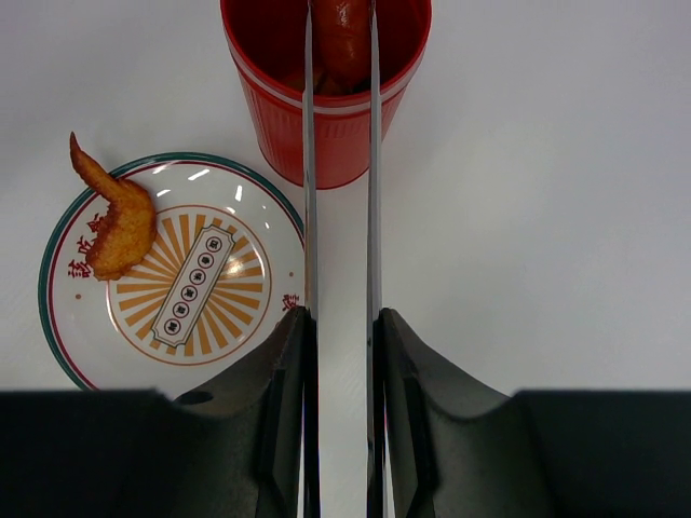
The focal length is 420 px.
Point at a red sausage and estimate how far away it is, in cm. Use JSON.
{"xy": [341, 21], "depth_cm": 19.2}
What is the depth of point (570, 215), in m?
0.369
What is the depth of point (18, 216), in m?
0.326
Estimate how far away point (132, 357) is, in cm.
31.5
